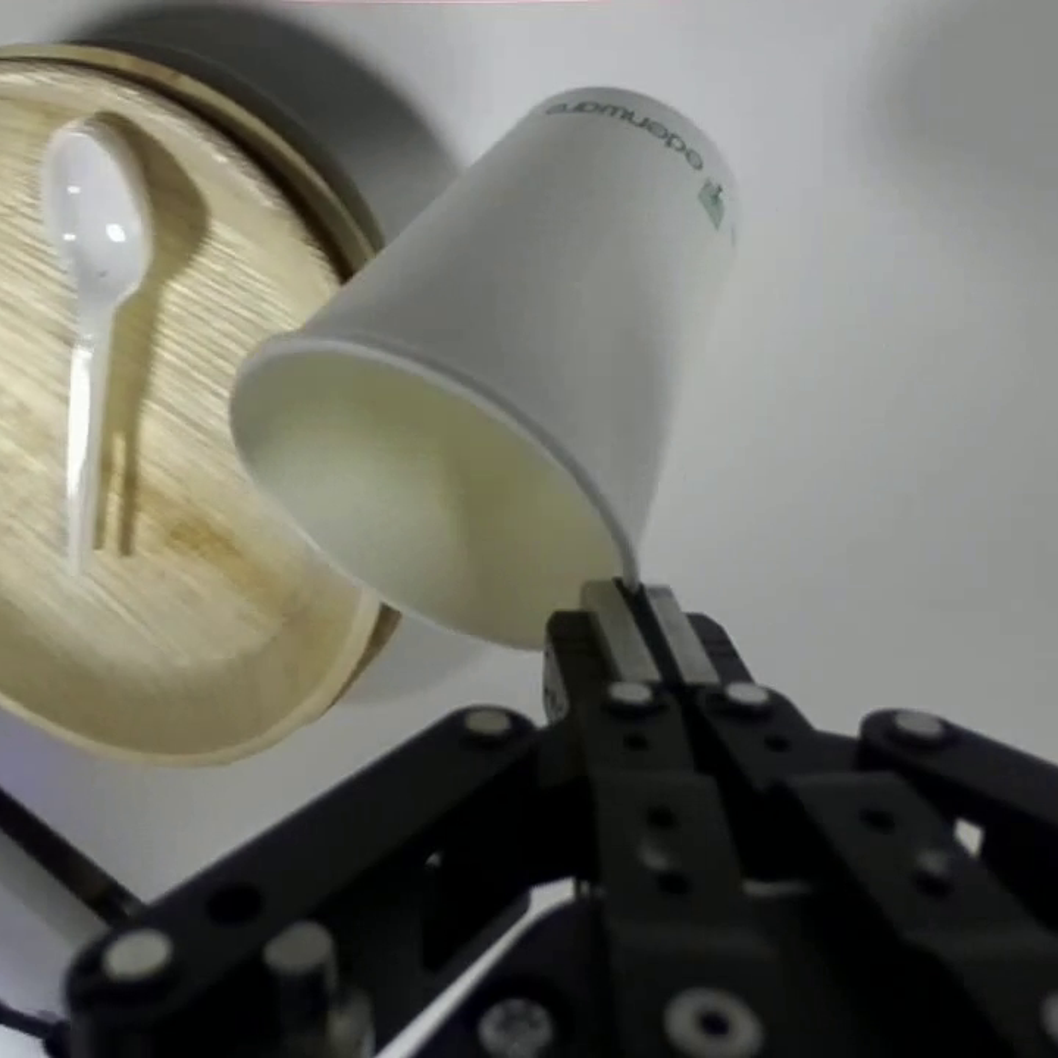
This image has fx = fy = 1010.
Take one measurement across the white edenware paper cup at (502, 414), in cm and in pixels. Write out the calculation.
Physical size ~ 11.3 cm
Edges: (332, 563), (737, 209)
Size in the image = sqrt((737 - 332)**2 + (563 - 209)**2) = 538 px
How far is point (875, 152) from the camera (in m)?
0.262
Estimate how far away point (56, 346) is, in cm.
35.8
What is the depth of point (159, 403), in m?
0.356
